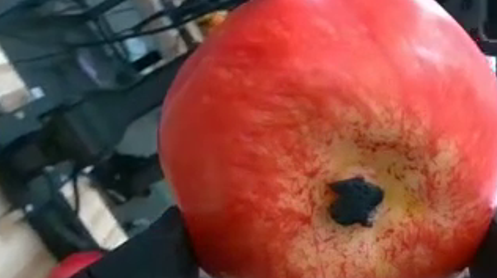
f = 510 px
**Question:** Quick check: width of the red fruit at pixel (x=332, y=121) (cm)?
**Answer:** 6.3 cm

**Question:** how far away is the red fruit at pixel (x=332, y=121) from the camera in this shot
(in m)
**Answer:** 0.084 m

